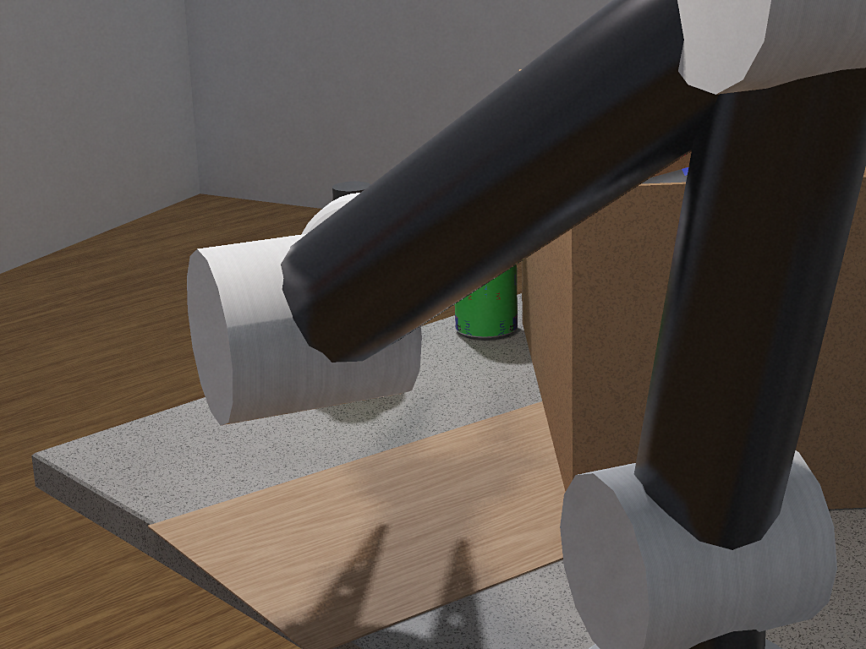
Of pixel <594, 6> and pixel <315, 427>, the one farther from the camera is pixel <594, 6>.
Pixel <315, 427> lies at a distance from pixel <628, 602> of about 0.50 meters.
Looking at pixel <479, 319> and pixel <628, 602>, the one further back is pixel <479, 319>.
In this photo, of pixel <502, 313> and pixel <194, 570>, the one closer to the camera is pixel <194, 570>.
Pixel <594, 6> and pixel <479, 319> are 3.10 meters apart.
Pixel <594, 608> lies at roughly 0.78 meters from the camera.
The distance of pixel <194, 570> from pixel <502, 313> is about 0.42 meters.
